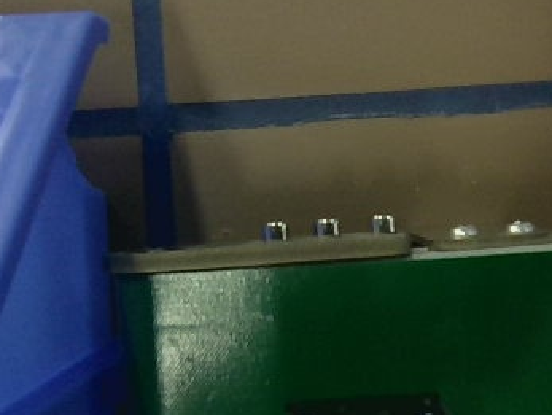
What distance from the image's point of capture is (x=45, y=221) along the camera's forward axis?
19.2 cm

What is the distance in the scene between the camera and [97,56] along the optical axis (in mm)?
284

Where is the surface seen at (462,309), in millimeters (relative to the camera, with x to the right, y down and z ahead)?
(54, 29, 210)

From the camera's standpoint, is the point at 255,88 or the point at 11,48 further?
the point at 255,88

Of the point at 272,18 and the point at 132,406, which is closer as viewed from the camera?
the point at 132,406

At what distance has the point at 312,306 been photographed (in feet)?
0.704

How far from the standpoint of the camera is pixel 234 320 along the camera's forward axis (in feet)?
0.713

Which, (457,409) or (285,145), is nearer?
(457,409)

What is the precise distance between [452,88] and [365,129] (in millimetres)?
35

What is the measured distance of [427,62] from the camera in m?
0.273

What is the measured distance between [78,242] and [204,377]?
54mm

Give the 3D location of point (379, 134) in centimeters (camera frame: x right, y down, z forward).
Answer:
(3.8, -2.7, 27.5)

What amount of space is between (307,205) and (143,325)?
8.4 centimetres

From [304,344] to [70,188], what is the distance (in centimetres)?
7.9

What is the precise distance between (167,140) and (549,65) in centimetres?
14.3

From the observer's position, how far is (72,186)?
206 millimetres

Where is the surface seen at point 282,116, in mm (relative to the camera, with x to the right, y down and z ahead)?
(2, -34, 278)

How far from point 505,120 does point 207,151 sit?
0.363ft

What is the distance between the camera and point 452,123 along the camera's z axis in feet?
0.895

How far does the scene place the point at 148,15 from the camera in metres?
0.282

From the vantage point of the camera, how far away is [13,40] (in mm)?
208
